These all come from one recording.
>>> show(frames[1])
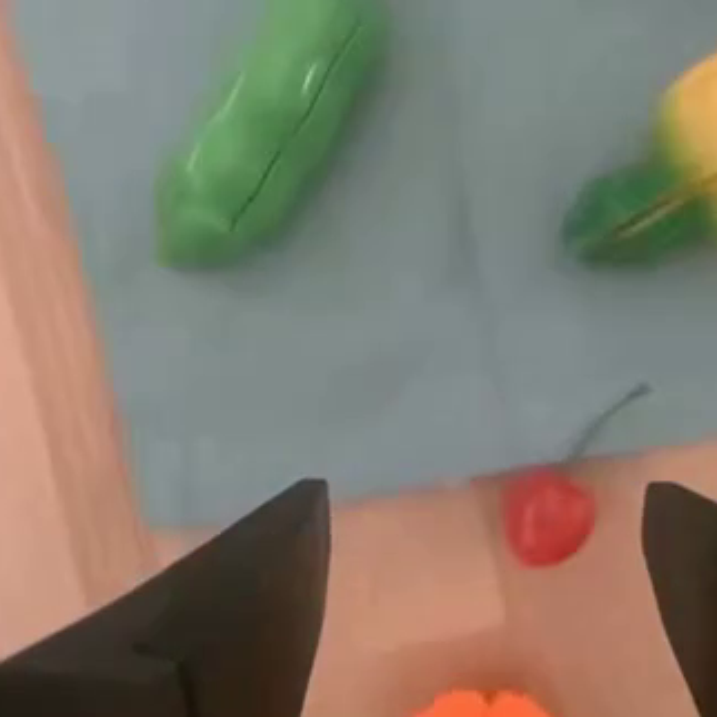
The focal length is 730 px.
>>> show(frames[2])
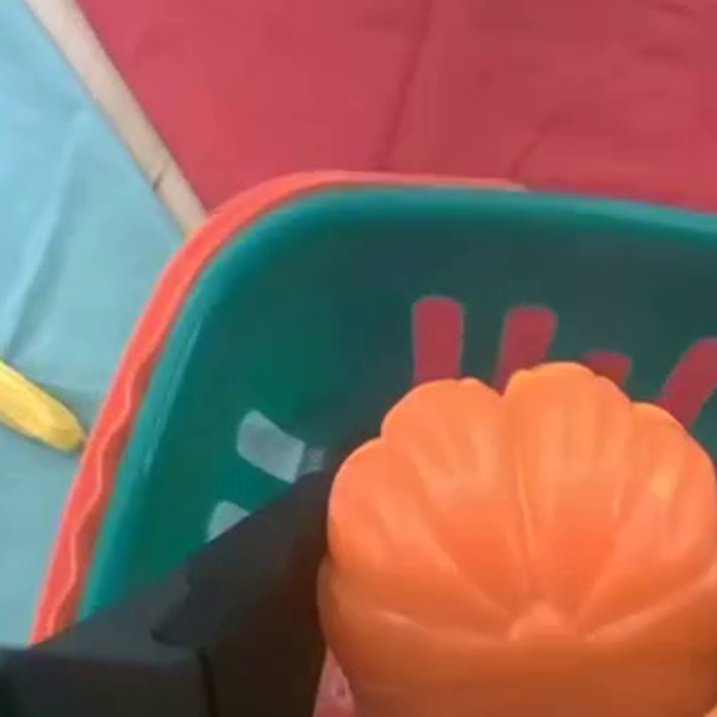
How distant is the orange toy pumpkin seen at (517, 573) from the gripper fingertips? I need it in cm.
Approximately 3.5 cm.
